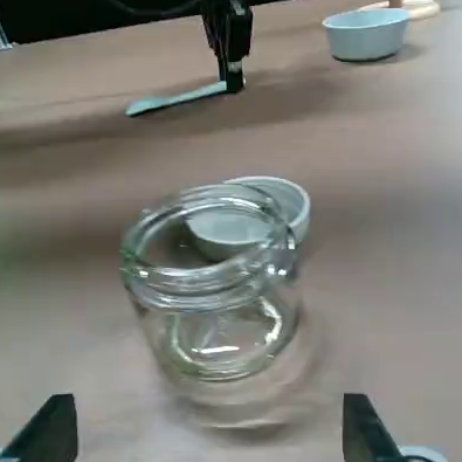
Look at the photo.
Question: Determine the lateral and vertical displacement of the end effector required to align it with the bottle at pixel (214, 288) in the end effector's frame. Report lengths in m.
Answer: Shift 0.002 meters left and 0.027 meters up.

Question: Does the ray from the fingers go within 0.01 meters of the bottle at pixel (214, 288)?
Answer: no

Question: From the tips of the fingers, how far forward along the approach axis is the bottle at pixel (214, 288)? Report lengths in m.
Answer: I'd say 0.055 meters.

